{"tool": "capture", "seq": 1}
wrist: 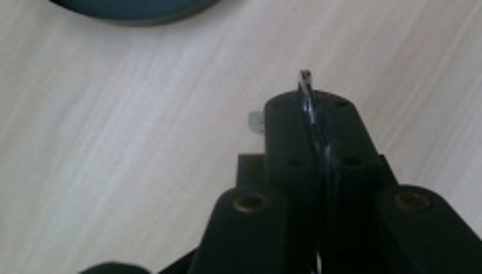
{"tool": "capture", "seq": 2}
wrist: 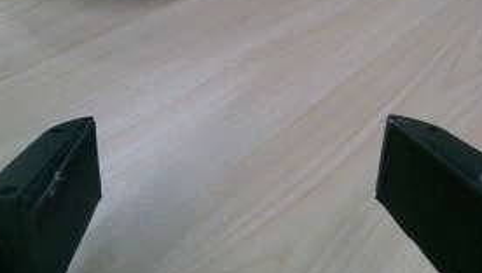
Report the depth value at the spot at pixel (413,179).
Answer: 9.1 cm
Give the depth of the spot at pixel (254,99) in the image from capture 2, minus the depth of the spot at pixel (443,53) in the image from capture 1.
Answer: -6.5 cm
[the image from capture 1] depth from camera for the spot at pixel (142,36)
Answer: 24.5 cm
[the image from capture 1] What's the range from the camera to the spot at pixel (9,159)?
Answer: 25.7 cm
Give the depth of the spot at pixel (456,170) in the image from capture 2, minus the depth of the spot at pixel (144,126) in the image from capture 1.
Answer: -17.2 cm
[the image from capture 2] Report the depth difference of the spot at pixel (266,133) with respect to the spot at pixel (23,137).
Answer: 3.4 cm
